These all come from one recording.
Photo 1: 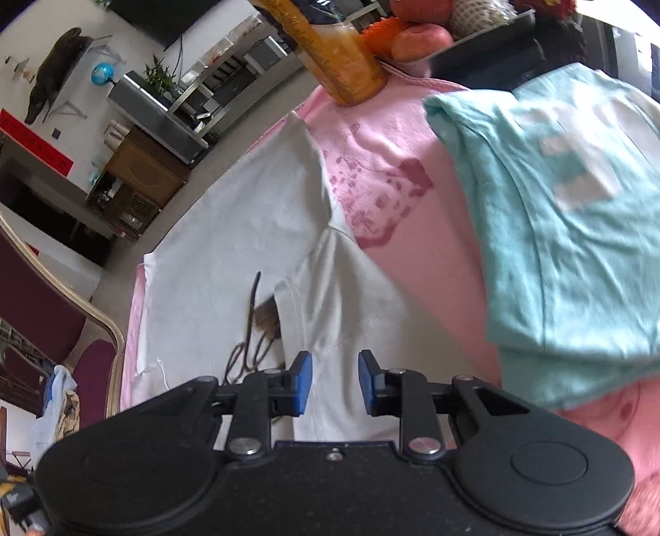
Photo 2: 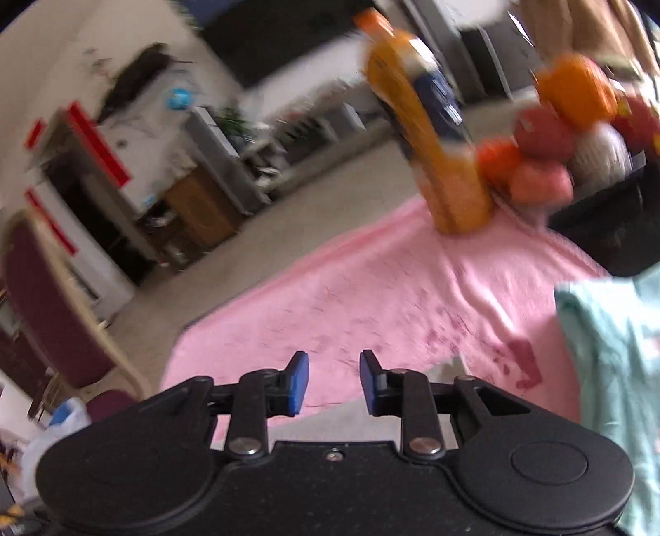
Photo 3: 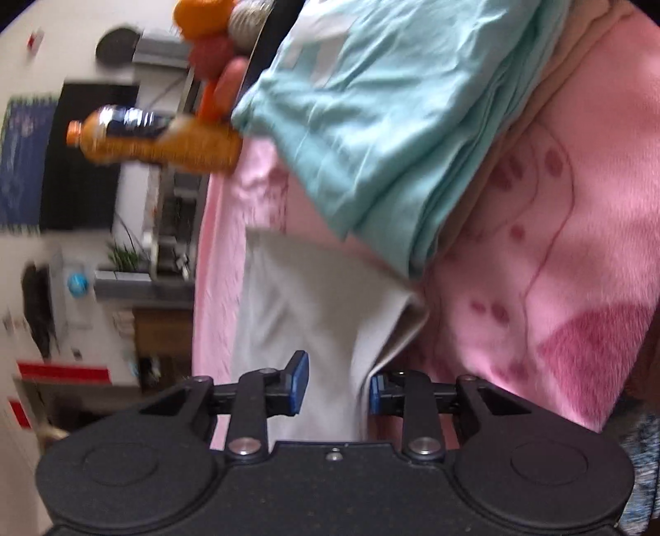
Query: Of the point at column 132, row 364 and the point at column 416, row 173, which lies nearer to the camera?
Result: Of the point at column 132, row 364 and the point at column 416, row 173, the shallower in depth is the point at column 416, row 173.
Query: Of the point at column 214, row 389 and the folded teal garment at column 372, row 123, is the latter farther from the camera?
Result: Yes.
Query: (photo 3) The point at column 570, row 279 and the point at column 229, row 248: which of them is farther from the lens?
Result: Of the point at column 570, row 279 and the point at column 229, row 248, the camera is farther from the point at column 229, row 248.
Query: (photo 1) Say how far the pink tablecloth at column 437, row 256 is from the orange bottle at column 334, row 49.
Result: distance from the pink tablecloth at column 437, row 256 to the orange bottle at column 334, row 49 is roughly 291 mm
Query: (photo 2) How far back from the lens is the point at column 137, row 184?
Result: The camera's distance to the point at column 137, row 184 comes out to 2173 mm.
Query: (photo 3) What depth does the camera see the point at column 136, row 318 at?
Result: The point at column 136, row 318 sits 1938 mm from the camera.
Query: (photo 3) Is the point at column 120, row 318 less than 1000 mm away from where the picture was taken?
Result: No.
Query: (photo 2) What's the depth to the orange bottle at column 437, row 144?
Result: The estimated depth of the orange bottle at column 437, row 144 from the camera is 288 mm.
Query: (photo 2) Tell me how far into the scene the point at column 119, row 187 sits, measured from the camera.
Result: Looking through the camera, the point at column 119, row 187 is about 2174 mm away.
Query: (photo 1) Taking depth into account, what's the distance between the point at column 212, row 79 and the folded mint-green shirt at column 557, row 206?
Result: The straight-line distance between the point at column 212, row 79 and the folded mint-green shirt at column 557, row 206 is 2286 mm.
